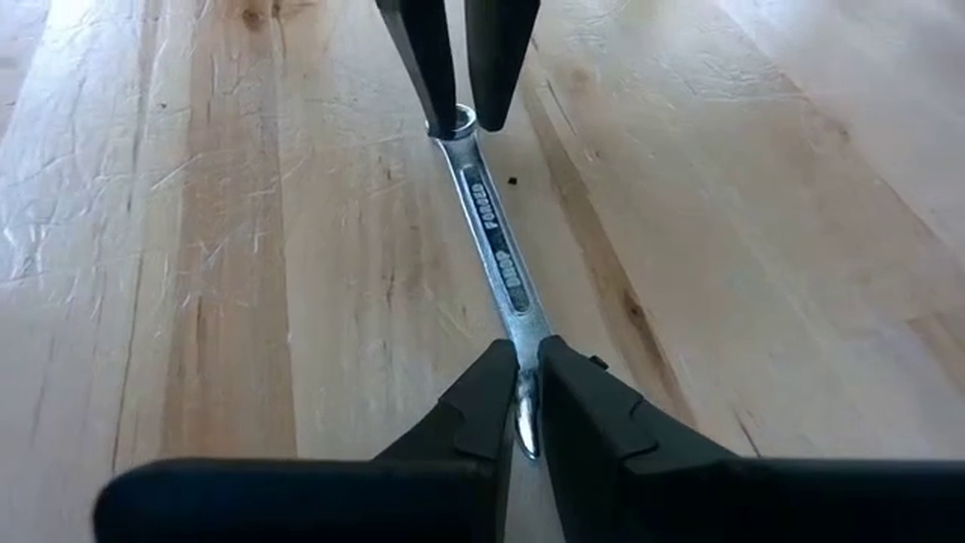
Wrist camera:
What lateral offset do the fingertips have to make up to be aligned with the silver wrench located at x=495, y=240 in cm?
left by 0.8

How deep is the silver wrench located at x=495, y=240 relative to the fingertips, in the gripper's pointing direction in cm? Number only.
2.8

